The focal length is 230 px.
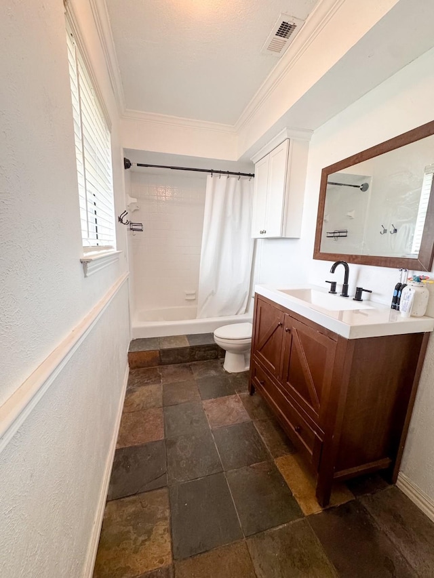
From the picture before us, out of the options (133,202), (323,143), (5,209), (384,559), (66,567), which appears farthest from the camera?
(133,202)

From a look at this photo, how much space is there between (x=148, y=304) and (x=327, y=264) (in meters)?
2.32

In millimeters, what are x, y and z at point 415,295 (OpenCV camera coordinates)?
(898, 31, 1046)

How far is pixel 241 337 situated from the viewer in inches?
81.5

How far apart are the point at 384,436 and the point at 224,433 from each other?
0.90 meters

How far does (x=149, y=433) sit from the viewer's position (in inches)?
59.8

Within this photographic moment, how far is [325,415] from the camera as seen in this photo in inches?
42.8

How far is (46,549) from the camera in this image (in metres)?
0.55

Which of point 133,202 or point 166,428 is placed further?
point 133,202

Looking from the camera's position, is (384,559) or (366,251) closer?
(384,559)

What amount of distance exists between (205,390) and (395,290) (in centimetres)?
153

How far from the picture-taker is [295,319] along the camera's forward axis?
4.27 ft

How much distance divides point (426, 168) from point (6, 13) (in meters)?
1.52

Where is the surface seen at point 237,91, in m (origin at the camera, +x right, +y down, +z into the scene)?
(0.16, -1.58, 1.84)

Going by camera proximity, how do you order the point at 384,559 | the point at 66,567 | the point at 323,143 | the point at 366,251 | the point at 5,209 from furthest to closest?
1. the point at 323,143
2. the point at 366,251
3. the point at 384,559
4. the point at 66,567
5. the point at 5,209

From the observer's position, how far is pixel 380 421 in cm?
115

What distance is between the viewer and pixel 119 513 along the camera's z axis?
107 cm

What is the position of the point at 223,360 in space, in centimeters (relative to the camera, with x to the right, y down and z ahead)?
(7, 75, 244)

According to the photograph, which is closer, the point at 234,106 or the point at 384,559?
the point at 384,559

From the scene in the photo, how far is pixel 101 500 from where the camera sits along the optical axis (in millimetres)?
1056

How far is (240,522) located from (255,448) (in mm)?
407

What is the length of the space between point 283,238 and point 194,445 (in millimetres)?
1855

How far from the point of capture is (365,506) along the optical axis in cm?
113
